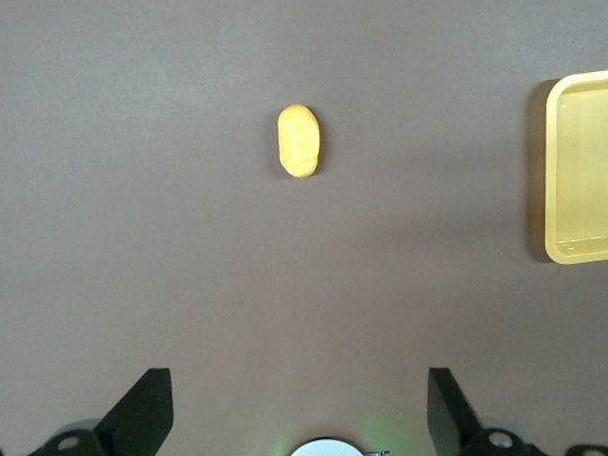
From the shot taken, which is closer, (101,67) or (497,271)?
(101,67)

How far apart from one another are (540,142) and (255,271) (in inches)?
17.53

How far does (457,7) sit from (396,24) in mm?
82

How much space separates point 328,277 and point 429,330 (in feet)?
0.589

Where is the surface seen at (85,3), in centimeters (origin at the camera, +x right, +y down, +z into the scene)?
(-28.0, -28.9, 57.6)

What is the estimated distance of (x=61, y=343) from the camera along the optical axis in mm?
698

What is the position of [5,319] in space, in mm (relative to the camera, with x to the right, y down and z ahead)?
(-461, 142, 692)

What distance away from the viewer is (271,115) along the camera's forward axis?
60.0cm

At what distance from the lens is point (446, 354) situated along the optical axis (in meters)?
0.670

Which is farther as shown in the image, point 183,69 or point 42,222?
point 42,222

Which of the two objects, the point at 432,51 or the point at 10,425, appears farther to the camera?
the point at 10,425

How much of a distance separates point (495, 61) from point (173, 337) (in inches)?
24.19

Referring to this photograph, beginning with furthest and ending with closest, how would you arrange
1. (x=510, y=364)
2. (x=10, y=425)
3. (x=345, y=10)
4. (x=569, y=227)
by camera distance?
1. (x=10, y=425)
2. (x=510, y=364)
3. (x=569, y=227)
4. (x=345, y=10)

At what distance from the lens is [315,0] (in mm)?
561

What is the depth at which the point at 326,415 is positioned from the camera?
0.707 metres

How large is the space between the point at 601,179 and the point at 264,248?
49.5 cm

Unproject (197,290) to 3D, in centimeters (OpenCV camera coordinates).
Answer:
(-16.0, 9.4, 66.5)

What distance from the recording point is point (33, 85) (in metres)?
0.604

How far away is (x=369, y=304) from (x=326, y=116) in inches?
11.22

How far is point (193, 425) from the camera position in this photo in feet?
2.373

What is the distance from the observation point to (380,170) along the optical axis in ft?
2.000

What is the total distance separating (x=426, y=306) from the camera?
25.72 inches

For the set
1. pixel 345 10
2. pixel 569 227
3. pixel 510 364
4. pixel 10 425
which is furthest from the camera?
pixel 10 425
